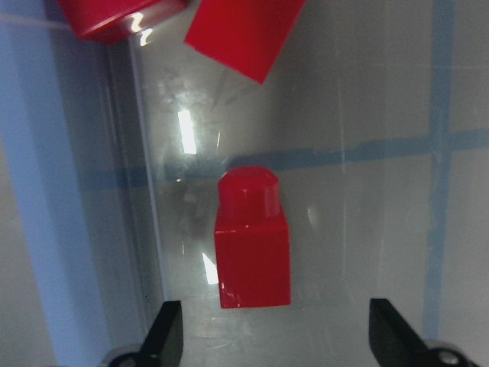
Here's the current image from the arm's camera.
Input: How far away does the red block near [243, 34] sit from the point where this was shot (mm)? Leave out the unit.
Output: 122
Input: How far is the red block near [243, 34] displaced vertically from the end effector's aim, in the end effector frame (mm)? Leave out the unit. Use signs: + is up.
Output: 113
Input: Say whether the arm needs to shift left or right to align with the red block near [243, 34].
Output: left
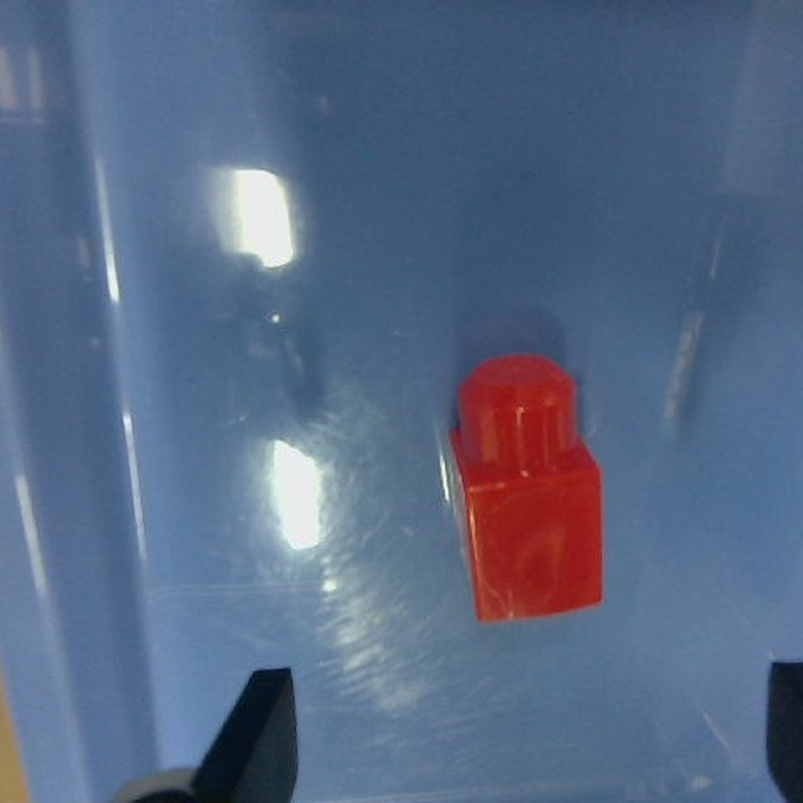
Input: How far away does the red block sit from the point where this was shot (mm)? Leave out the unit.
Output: 166
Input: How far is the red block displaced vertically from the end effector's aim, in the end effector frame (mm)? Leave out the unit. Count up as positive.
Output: 43
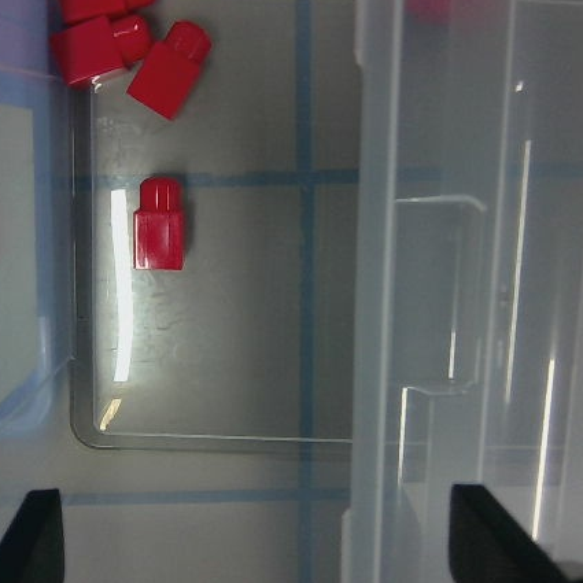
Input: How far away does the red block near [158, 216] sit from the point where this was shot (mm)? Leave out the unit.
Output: 395
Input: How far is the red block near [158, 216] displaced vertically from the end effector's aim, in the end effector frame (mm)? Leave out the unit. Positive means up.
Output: 66
